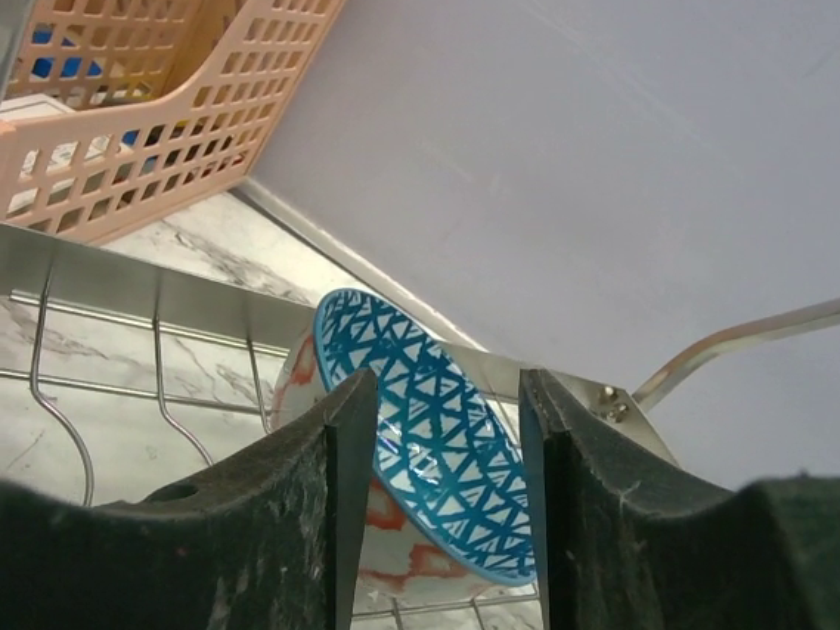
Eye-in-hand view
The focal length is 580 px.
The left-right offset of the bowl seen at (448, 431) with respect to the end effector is 4 millimetres left.
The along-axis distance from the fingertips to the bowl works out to 35 millimetres.
